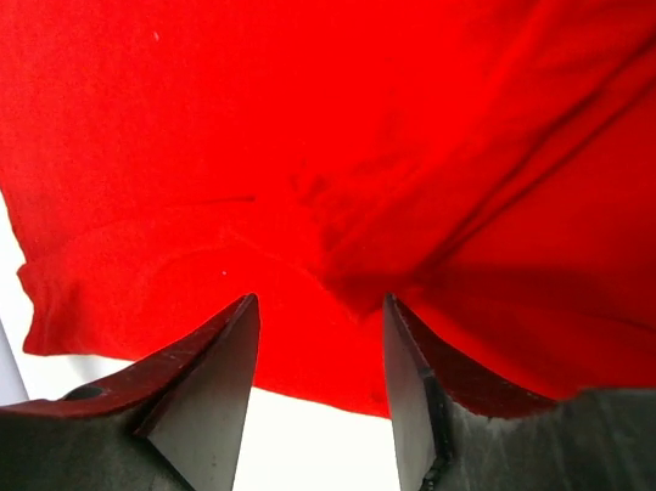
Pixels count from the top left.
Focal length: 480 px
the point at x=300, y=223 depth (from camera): 18.8cm
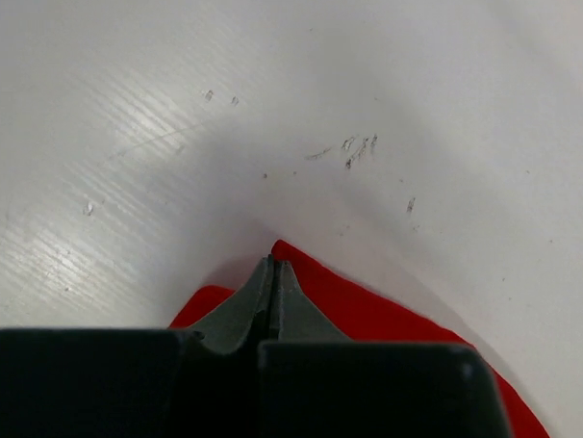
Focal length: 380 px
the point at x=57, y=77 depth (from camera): 17.1cm
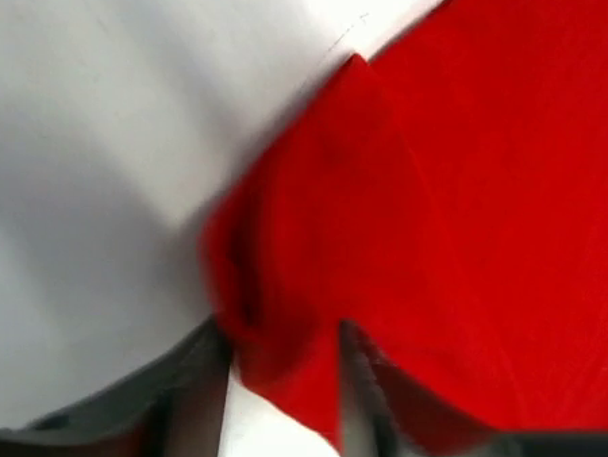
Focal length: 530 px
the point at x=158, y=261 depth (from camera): 14.9cm
